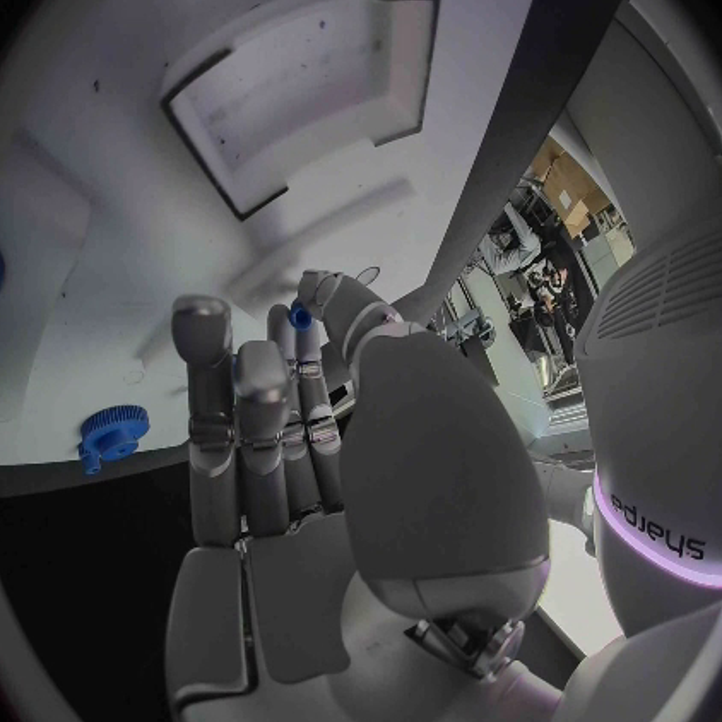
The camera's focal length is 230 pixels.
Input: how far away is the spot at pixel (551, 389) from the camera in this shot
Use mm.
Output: 2938 mm
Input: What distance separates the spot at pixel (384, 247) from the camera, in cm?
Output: 15.3 cm
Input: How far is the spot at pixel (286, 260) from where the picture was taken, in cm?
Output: 11.4 cm
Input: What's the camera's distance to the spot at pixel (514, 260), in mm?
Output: 2076 mm
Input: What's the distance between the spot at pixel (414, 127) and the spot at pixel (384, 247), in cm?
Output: 8.9 cm
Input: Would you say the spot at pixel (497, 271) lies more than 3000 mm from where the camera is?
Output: No
